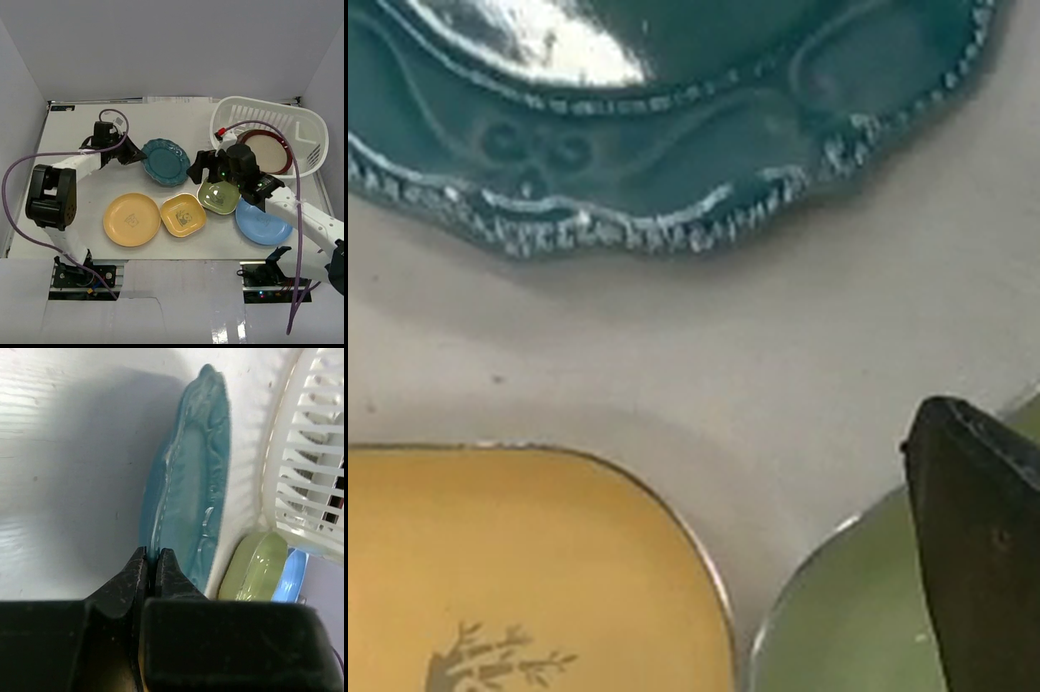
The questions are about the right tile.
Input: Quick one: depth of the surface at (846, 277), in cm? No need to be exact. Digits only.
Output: 31
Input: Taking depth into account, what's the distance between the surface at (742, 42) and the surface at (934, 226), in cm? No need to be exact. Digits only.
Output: 6
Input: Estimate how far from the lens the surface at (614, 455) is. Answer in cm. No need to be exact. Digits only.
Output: 32
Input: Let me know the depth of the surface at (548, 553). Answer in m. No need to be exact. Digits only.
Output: 0.32
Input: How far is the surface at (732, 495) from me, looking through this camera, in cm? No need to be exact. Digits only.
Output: 31
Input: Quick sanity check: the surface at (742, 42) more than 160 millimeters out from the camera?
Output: yes
